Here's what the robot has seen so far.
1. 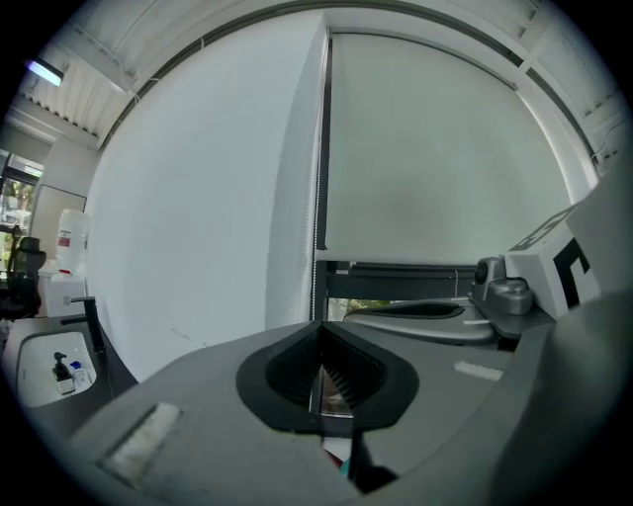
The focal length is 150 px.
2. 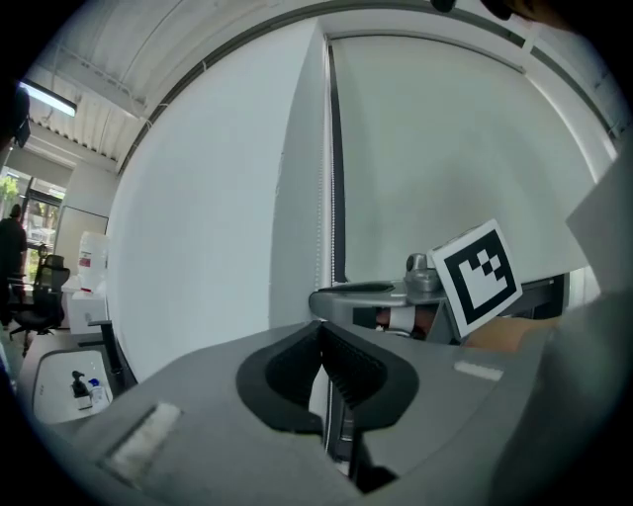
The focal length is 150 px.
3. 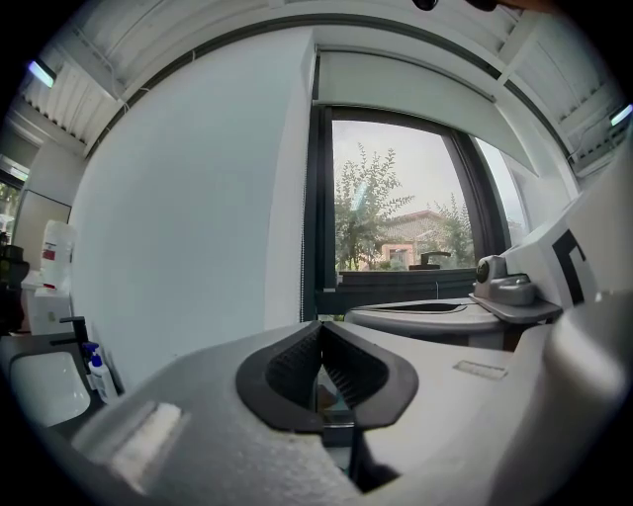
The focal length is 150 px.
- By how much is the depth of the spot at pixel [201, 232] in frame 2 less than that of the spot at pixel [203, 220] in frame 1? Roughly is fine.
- 0.02 metres.
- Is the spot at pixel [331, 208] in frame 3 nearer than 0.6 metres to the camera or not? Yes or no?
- Yes.
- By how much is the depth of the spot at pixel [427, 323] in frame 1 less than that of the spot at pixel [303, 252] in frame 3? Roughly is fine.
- 0.29 metres.
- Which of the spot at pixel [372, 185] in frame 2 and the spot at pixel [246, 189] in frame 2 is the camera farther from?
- The spot at pixel [372, 185] in frame 2.
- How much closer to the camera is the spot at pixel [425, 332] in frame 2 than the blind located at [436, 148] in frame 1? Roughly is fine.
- 0.18 metres.
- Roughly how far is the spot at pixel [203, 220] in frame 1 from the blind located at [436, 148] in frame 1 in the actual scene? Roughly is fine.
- Approximately 0.52 metres.
